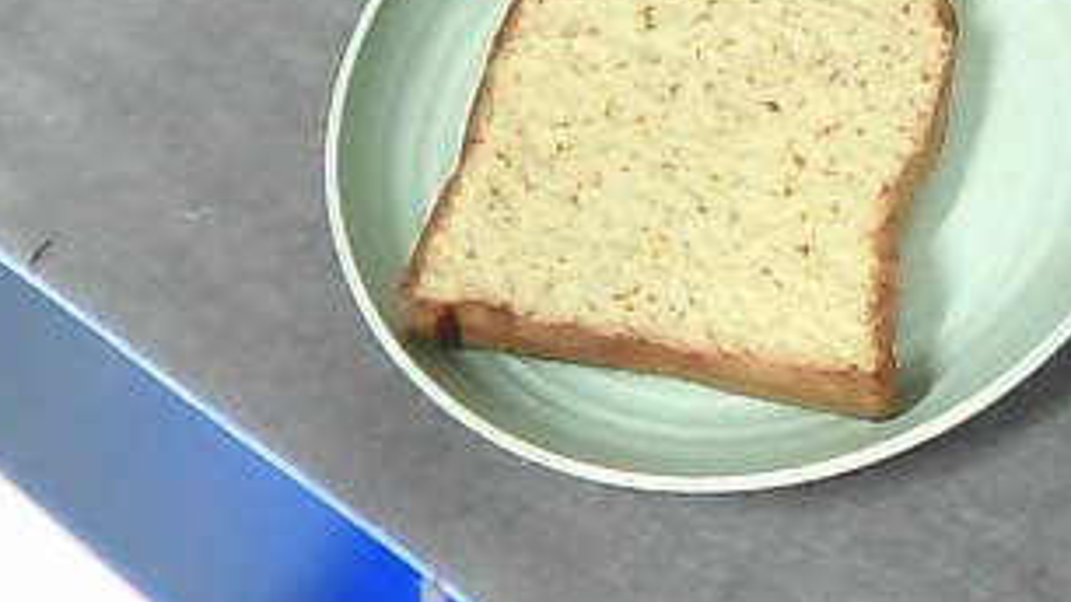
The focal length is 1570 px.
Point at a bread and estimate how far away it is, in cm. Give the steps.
Location: (708, 113)
Opposite edges: (486, 76), (934, 155)
Span in pixels = √((934 - 486)² + (155 - 76)²) = 455 px
Actual span ≈ 11.0 cm
Depth = focal length × actual span / span in pixels = 1570 × 11.0 / 455 = 38.0 cm
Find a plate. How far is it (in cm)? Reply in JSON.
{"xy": [1044, 190], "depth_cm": 36.1}
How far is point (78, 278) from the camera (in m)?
0.44
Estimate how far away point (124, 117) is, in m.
0.46
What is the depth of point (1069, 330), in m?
0.34
